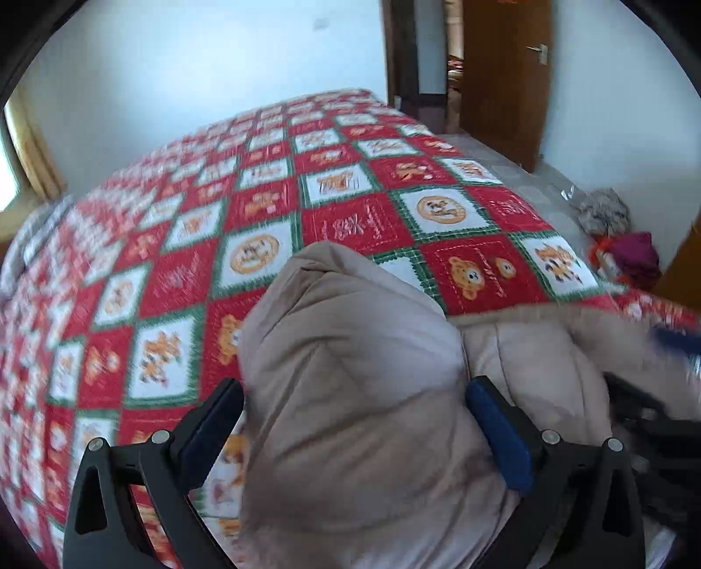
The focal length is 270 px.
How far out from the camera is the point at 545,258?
0.200 meters

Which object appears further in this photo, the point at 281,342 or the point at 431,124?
the point at 431,124

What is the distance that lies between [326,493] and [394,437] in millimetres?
29

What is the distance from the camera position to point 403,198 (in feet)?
0.851

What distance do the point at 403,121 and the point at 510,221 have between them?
1.175ft

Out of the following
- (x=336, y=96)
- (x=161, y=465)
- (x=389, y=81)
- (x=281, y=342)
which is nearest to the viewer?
(x=161, y=465)

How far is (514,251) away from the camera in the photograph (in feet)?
0.677

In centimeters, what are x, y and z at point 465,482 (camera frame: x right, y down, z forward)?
(3.8, 6.1, 7.0)

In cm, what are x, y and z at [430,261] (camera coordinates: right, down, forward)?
(6.1, -3.1, 20.5)

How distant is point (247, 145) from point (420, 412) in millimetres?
560

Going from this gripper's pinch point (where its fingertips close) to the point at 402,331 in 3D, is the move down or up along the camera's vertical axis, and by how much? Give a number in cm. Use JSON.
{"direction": "up", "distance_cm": 2.3}

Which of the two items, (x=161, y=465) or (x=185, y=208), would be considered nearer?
(x=161, y=465)

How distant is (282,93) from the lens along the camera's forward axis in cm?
133.2

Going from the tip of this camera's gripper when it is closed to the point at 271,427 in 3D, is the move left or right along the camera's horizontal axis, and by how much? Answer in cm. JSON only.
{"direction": "left", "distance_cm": 2.7}

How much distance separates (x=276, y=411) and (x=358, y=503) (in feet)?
0.135

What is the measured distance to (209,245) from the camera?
25.1cm

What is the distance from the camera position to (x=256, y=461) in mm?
75

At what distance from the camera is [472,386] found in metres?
0.095

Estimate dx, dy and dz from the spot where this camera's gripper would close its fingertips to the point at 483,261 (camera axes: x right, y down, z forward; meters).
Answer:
(0.106, -0.067, 0.070)

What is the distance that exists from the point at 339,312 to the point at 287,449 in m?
0.051

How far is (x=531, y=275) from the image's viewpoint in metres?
0.189

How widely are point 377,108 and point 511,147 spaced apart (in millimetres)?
1600

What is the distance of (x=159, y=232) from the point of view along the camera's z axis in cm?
28.8

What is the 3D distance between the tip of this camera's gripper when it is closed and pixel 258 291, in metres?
0.115

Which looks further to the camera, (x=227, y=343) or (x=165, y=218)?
(x=165, y=218)

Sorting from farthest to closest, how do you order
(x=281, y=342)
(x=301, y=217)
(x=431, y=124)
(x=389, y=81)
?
(x=431, y=124)
(x=389, y=81)
(x=301, y=217)
(x=281, y=342)

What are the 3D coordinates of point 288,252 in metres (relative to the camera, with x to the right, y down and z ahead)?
(-0.057, -0.043, 0.229)
